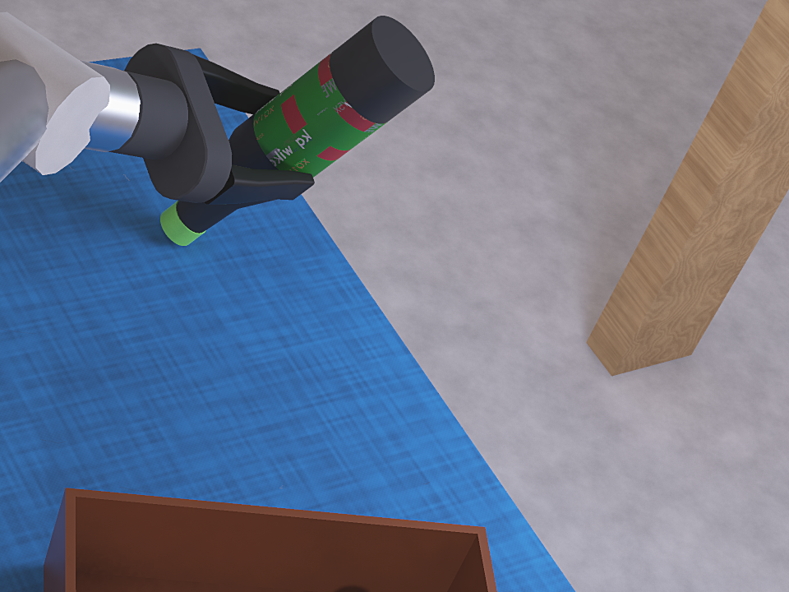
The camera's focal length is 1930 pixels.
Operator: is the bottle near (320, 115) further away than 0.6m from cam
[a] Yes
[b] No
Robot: [a] Yes
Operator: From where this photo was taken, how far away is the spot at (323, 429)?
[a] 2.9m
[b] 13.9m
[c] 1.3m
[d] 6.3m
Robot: [c] 1.3m
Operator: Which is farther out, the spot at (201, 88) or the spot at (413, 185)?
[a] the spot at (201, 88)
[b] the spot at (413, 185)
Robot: [b] the spot at (413, 185)
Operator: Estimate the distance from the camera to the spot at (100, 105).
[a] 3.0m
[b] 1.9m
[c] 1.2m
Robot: [c] 1.2m
